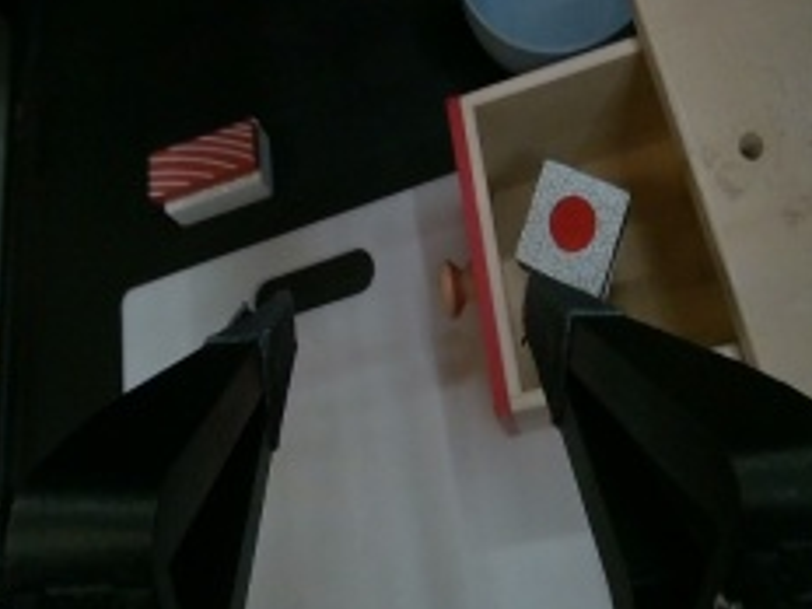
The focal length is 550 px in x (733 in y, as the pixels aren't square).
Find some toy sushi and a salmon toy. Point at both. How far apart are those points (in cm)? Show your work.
Toy sushi: at (568, 218), depth ≈ 25.0 cm
Salmon toy: at (208, 162), depth ≈ 38.6 cm
Gap across the image ≈ 21.2 cm
Depth gap = 38.6 - 25.0 = 13.6 cm
Straight-line distance = √(gap across the image² + depth gap²) = √(21.2² + 13.6²) = 25.2 cm
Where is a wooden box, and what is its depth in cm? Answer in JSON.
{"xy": [747, 78], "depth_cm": 23.0}
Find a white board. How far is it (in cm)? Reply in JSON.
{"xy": [320, 484], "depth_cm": 33.5}
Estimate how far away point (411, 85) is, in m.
0.39
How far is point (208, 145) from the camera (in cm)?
39.0
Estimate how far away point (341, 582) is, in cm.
31.7
